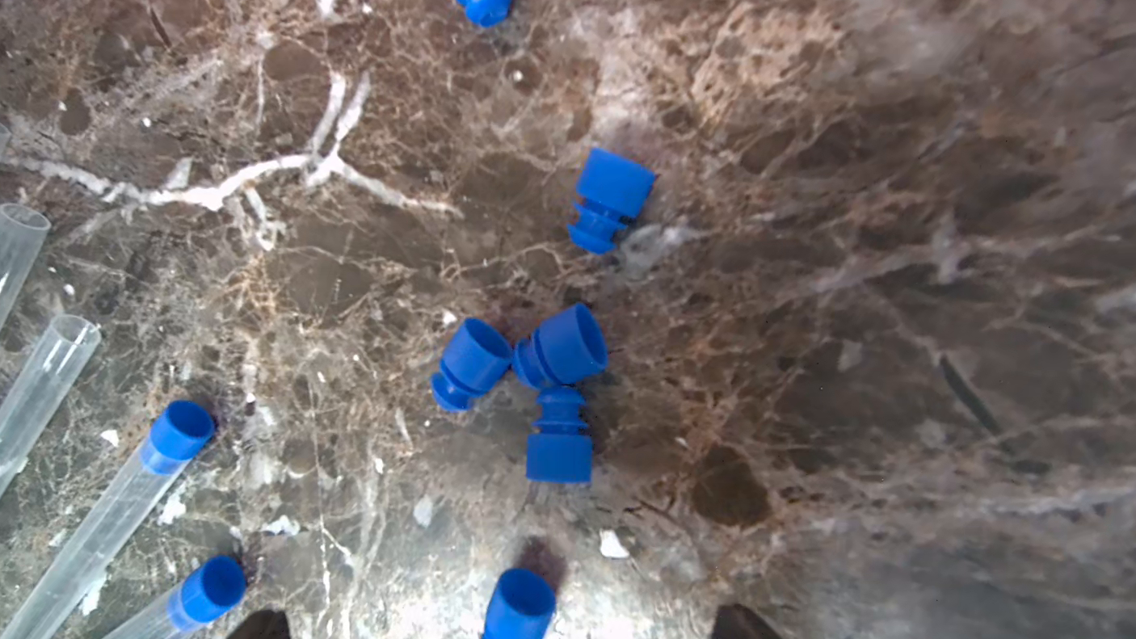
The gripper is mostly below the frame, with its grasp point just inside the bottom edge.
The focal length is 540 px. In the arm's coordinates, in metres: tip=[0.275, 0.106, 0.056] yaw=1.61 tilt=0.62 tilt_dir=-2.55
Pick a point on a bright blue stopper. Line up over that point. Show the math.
Bright blue stopper: at (523, 603)
Spot straight below the gripper: (557, 551)
Gap right in the image ≈ -0.005 m
Gap up in the image ≈ -0.008 m
Image right, in the arm's axes = (cos(yaw), sin(yaw)) = (cos(1.61), sin(1.61)) = (-0.039, 0.999)
Image up, in the arm's axes = (-sin(yaw), cos(yaw)) = (-0.999, -0.039)
Move = gap right × image right + gap up × image up = -0.005 × (-0.039, 0.999) + (-0.008) × (-0.999, -0.039) = (0.008, -0.005) m
Goal = tip + move = (0.275, 0.106) + (0.008, -0.005) = (0.283, 0.101) m
Length of the move = √(0.008² + (-0.005)²) = 0.009 m
Lined up before moving (within 0.02 m)? 0.009 < 0.02, so yes
